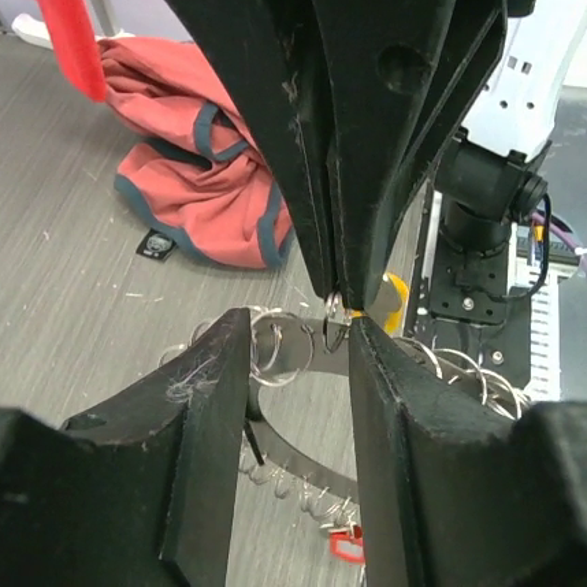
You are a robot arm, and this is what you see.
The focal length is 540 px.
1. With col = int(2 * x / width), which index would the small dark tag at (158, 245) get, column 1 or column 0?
Column 0
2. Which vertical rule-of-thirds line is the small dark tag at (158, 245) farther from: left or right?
Right
